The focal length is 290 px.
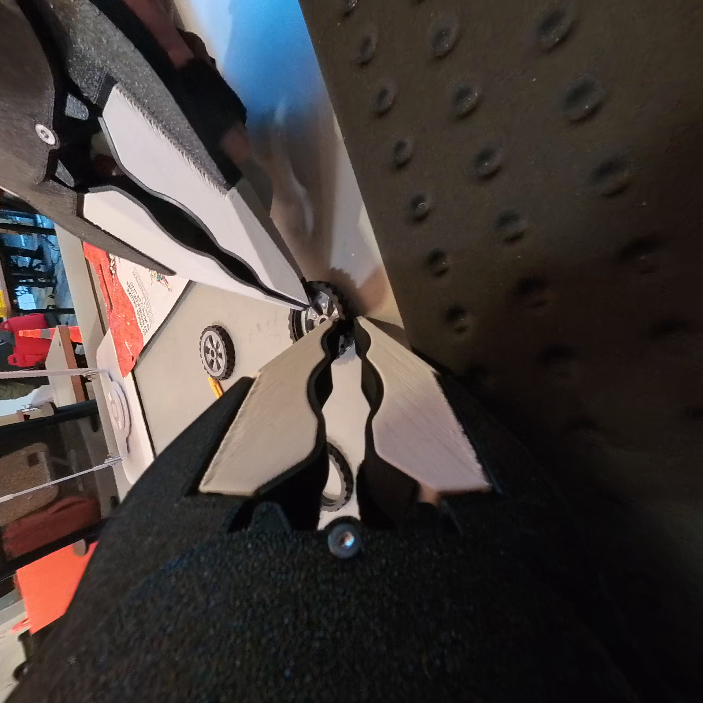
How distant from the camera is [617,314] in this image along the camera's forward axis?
7.8cm

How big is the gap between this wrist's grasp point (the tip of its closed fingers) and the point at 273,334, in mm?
74

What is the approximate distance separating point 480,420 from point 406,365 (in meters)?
0.029

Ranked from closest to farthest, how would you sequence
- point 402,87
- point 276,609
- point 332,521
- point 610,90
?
point 276,609
point 610,90
point 402,87
point 332,521

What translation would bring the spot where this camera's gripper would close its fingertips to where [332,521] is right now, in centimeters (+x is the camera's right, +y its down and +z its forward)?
(-1.2, 11.6, 2.4)

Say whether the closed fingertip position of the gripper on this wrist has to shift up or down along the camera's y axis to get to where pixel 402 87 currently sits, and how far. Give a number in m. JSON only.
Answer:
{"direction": "up", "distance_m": 0.079}

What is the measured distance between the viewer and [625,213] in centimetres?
7.5

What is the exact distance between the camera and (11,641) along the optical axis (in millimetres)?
2891

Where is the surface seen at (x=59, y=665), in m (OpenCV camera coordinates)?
(-0.041, 0.044, 0.041)

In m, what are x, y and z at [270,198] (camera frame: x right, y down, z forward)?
(-0.042, -0.079, 0.153)

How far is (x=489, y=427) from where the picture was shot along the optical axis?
3.06 inches

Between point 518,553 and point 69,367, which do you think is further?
point 69,367

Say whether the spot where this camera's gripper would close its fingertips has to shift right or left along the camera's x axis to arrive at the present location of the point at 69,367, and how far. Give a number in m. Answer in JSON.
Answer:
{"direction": "left", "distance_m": 1.315}

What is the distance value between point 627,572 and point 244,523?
0.107m

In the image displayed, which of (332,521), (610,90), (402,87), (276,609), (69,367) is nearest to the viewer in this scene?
(276,609)

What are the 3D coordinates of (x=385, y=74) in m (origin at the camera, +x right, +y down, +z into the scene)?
(0.012, -0.103, 0.109)

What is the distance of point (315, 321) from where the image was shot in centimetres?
16.7

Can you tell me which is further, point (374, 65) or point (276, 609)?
point (374, 65)

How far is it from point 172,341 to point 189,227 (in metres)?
0.207

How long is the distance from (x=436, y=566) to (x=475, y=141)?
11.4cm

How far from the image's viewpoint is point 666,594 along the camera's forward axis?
79mm

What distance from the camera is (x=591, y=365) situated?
0.083m

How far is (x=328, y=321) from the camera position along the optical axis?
0.411 ft

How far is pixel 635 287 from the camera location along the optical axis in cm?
7.5

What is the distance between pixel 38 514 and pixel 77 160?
1.414 metres

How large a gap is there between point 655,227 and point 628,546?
8.6 centimetres

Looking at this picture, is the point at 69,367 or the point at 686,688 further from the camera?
the point at 69,367
